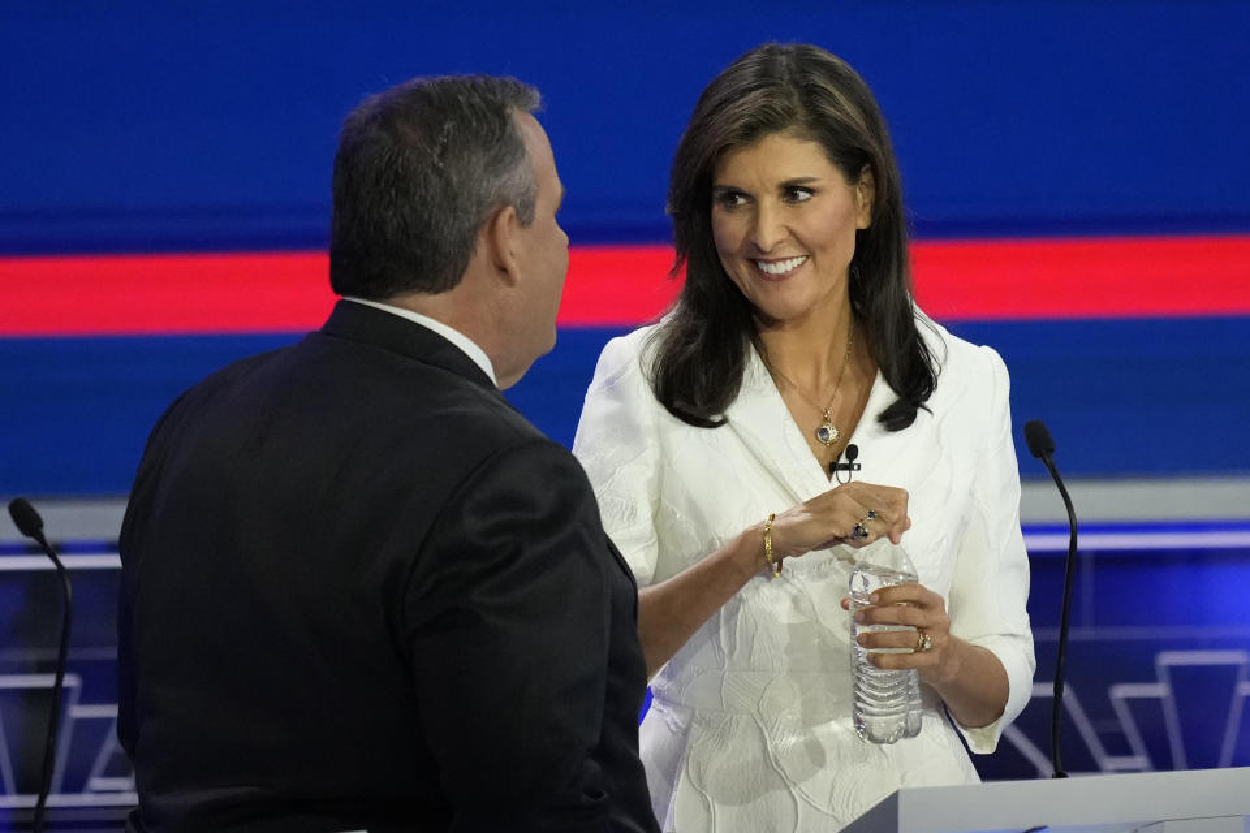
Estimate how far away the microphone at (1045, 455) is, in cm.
1109.9
